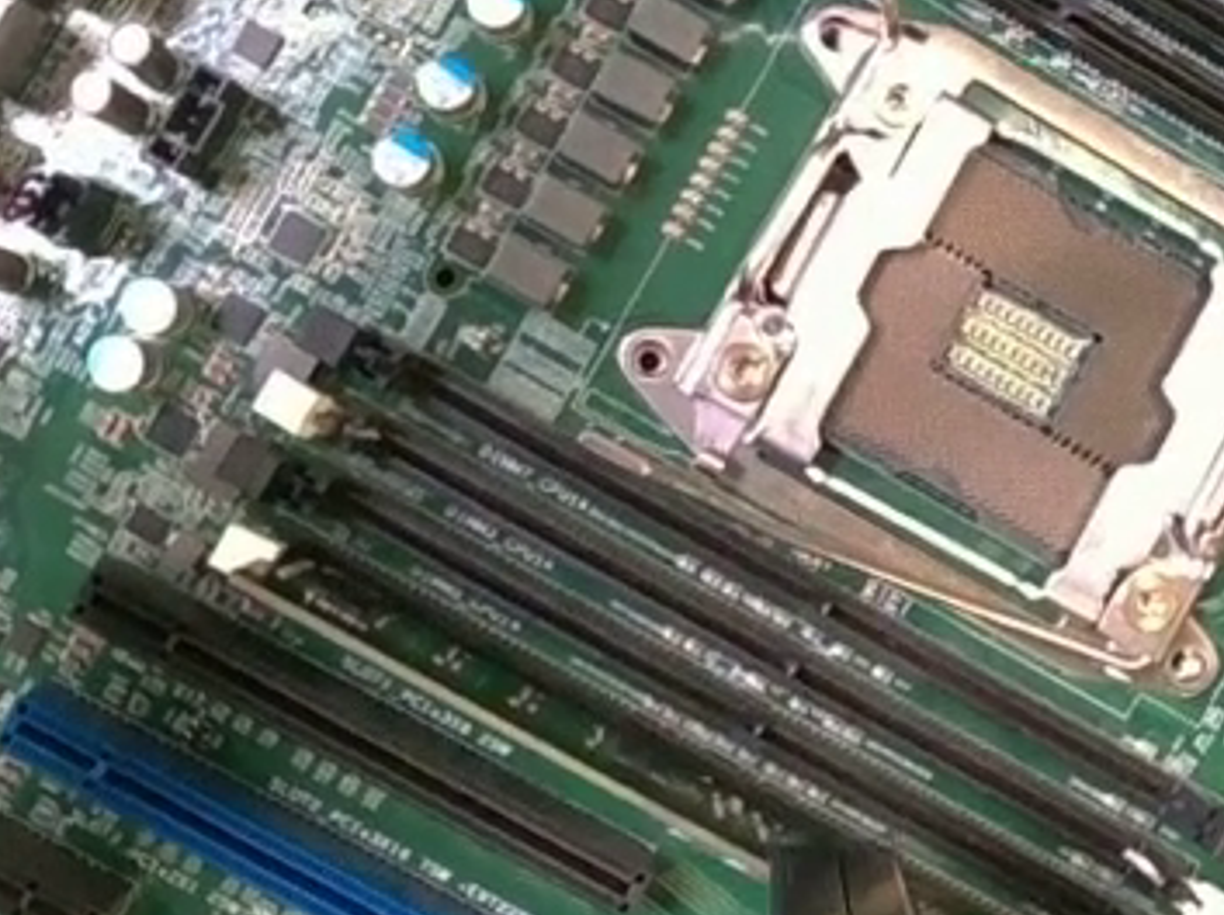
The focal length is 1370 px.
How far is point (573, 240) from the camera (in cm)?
19.9
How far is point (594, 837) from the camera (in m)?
0.20
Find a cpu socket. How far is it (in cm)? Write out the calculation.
Location: (1010, 358)
Edges: (881, 576), (1129, 131)
Apparent span = √((1129 − 881)² + (576 − 131)²) = 509 px
Real span ≈ 7.8 cm
Depth = focal length × real span / apparent span = 1370 × 7.8 / 509 = 21.0 cm
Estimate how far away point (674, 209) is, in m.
0.20
